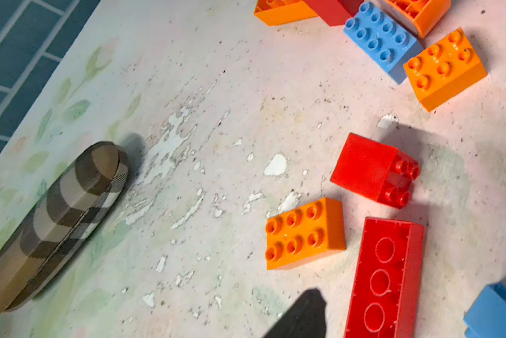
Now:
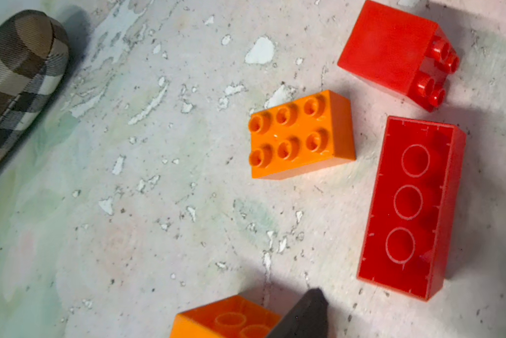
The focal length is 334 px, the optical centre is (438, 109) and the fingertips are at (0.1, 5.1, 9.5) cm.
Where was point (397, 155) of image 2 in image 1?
[372, 246]
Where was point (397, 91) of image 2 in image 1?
[370, 198]
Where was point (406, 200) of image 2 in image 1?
[379, 281]
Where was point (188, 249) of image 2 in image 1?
[213, 333]
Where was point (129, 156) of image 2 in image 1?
[170, 255]
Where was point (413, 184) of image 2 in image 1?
[383, 269]
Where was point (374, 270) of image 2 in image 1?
out of view
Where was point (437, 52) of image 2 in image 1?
[398, 168]
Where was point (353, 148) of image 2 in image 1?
[344, 241]
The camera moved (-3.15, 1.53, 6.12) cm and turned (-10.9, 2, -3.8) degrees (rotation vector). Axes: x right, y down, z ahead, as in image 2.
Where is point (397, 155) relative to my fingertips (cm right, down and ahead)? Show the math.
Same point in image 1: (372, 246)
Lens distortion: small
With the camera's turn undone = (372, 246) rotated by (10.9, -2, 3.8) degrees = (357, 172)
Shift in x = 357 - 397 = -40 px
Pixels from centre = 357 - 438 = -81 px
Depth = (focal length * move right - pixels from centre * move ahead) / shift = (334 * (-3.15) - (-81) * 6.12) / (-40) = (-1052.1 - (-495.72)) / (-40) = -556.38 / (-40) = 13.9 cm
Right of the camera = (x - centre x) * depth / focal length = (397 - 438) * 13.9 / 334 = -1.7 cm
Down from the camera = (y - centre y) * depth / focal length = (155 - 109) * 13.9 / 334 = 1.9 cm
From the fingertips = (right, down, depth) - fingertips = (-1.7, 1.9, 13.9) - (0.1, 5.1, 9.5) = (-1.8, -3.2, 4.4) cm
Would closing now pinch that exact spot? no
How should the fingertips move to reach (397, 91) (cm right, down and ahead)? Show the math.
Same point in image 1: (370, 198)
Lens distortion: small
With the camera's turn undone = (370, 198) rotated by (10.9, -2, 3.8) degrees = (356, 128)
Shift in x = 356 - 397 = -41 px
Pixels from centre = 356 - 438 = -82 px
Depth = (focal length * move right - pixels from centre * move ahead) / shift = (334 * (-3.15) - (-82) * 6.12) / (-41) = (-1052.1 - (-501.84)) / (-41) = -550.26 / (-41) = 13.4 cm
Right of the camera = (x - centre x) * depth / focal length = (397 - 438) * 13.4 / 334 = -1.6 cm
Down from the camera = (y - centre y) * depth / focal length = (91 - 109) * 13.4 / 334 = -0.7 cm
From the fingertips = (right, down, depth) - fingertips = (-1.6, -0.7, 13.4) - (0.1, 5.1, 9.5) = (-1.7, -5.8, 3.9) cm
Would closing now pinch that exact spot? no
